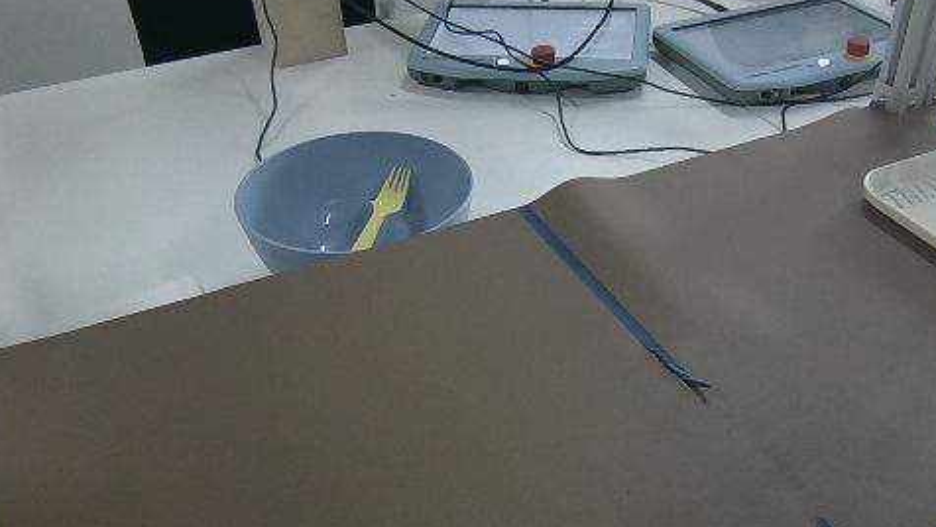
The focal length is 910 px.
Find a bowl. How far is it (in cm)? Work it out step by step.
Position in the image: (303, 203)
Endpoints: (240, 221), (464, 161)
Span in the image = sqrt((464 - 240)^2 + (221 - 161)^2) = 232 px
Real span ≈ 19.5 cm
Distance from the camera = focal length * real span / span in the image = 910 * 19.5 / 232 = 76.5 cm
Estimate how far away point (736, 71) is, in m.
1.085
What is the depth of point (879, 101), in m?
0.838
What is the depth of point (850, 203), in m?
0.722
